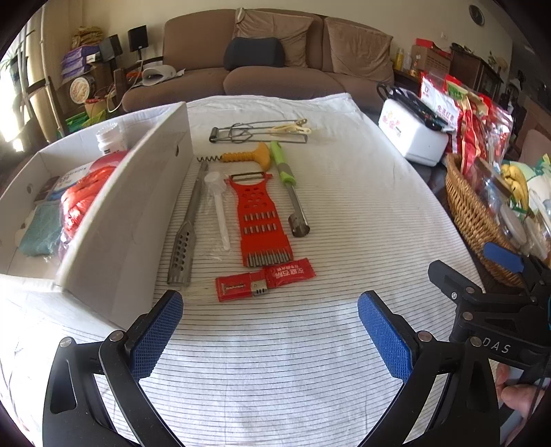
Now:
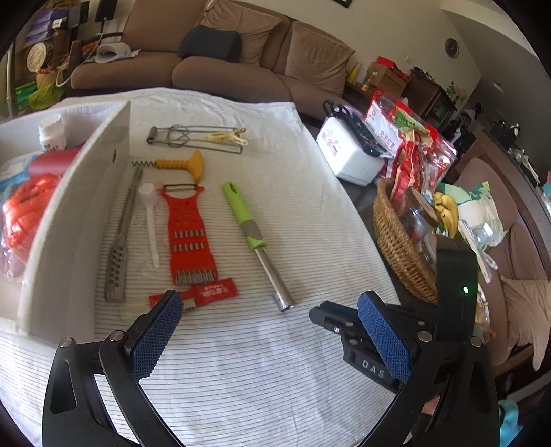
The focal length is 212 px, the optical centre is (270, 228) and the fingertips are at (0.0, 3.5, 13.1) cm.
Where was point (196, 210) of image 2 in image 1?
[266, 195]
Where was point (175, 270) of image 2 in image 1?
[246, 253]
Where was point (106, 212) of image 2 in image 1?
[172, 202]
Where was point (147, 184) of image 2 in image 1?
[212, 172]
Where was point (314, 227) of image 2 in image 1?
[390, 207]
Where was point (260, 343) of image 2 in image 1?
[338, 329]
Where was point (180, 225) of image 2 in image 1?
[250, 208]
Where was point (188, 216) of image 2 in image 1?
[258, 201]
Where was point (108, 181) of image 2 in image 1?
[173, 173]
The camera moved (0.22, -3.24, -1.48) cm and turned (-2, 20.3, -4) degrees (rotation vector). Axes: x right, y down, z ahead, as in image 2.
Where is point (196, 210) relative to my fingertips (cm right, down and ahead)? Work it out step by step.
Same point in image 1: (266, 195)
Lens distortion: small
Without the rotation = (266, 195) rotated by (2, -20.3, 4) degrees = (190, 182)
Parallax in y = 182 - 210 = -28 px
Pixels from centre = 182 - 228 = -46 px
Depth = (focal length · move down - pixels from centre · move ahead) / parallax = (212 · (-3.24) - (-46) · (-1.48)) / (-28) = (-686.88 - 68.08) / (-28) = -754.96 / (-28) = 27.0 cm
Right of the camera ≈ -9.9 cm
Down from the camera ≈ -2.3 cm
Offset = (right, down, depth) - fingertips = (-9.9, -2.3, 27.0) - (0.0, 3.5, 13.1) = (-9.9, -5.8, 13.9) cm
Would the fingertips close on that exact spot? no
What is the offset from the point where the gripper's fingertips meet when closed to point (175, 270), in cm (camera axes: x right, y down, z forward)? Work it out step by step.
Same point in image 1: (246, 253)
Lens distortion: too large to triangulate
Estimated depth ≈ 20.7 cm
Right of the camera ≈ -10.2 cm
Down from the camera ≈ 4.5 cm
Offset = (right, down, depth) - fingertips = (-10.2, 4.5, 20.7) - (0.0, 3.5, 13.1) = (-10.2, 1.0, 7.6) cm
Would the fingertips close on that exact spot? no
